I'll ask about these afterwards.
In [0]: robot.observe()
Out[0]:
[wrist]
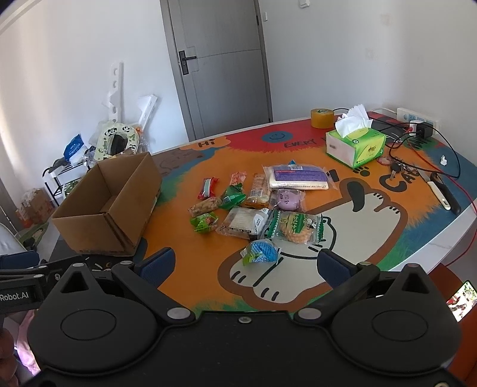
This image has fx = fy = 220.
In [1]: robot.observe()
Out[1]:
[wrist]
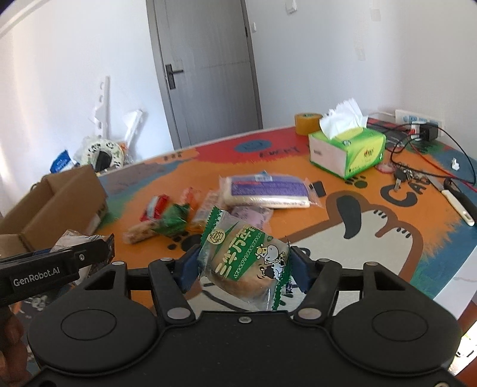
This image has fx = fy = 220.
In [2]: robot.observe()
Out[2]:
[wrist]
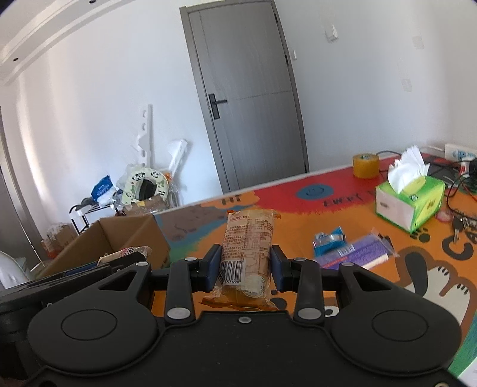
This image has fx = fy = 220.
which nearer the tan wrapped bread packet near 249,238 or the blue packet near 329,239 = tan wrapped bread packet
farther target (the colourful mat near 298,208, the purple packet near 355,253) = colourful mat
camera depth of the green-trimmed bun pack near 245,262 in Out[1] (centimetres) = 12.0
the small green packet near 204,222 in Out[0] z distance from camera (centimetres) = 33.9
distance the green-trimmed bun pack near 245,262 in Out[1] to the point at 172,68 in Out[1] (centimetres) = 194.4
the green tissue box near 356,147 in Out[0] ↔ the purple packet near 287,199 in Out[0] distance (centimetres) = 20.3
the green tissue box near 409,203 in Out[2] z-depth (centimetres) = 28.6
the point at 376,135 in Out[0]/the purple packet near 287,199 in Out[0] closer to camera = purple packet near 287,199 in Out[0]
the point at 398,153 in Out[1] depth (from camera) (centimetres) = 41.4
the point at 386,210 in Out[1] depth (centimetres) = 26.8
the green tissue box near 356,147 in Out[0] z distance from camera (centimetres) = 41.8
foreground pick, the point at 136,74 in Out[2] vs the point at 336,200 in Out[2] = point at 336,200 in Out[2]
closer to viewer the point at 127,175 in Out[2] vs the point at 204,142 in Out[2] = point at 127,175 in Out[2]
